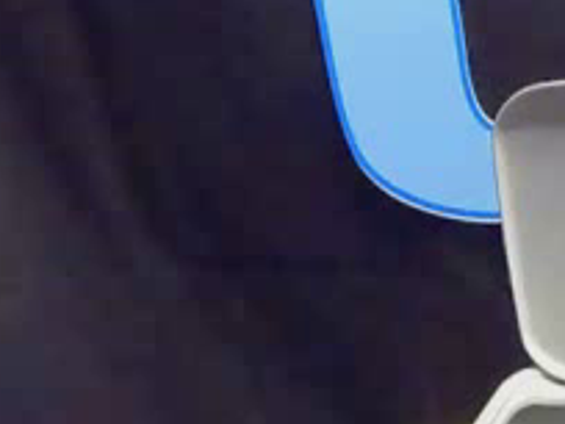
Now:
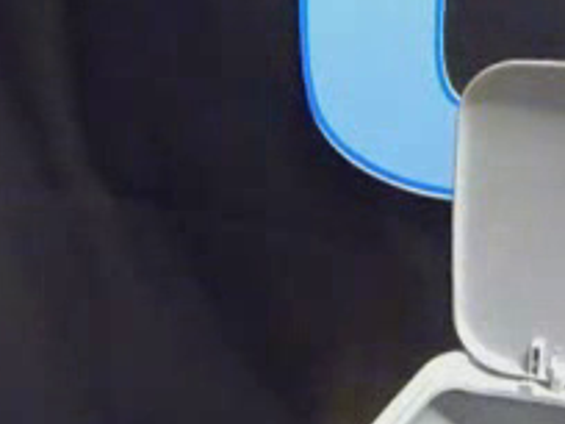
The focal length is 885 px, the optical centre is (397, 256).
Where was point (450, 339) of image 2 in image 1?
[521, 358]
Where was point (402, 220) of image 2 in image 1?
[460, 250]
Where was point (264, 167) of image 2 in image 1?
[319, 217]
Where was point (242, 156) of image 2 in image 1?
[295, 210]
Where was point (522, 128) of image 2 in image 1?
[555, 148]
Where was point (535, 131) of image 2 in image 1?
out of view
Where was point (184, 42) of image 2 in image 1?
[219, 105]
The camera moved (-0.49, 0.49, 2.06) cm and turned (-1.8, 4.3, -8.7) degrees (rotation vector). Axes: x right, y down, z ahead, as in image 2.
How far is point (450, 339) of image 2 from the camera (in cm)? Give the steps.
In image 1: (521, 358)
Lens distortion: too large to triangulate
Estimated depth ≈ 78.1 cm
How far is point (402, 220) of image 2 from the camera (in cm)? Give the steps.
In image 1: (460, 250)
Lens distortion: small
Corrected for the turn = (460, 250) rotated by (1.8, -4.3, 8.7) degrees = (396, 227)
Shift in y = 227 - 220 = 7 px, too small to triangulate
Estimated depth ≈ 73.6 cm
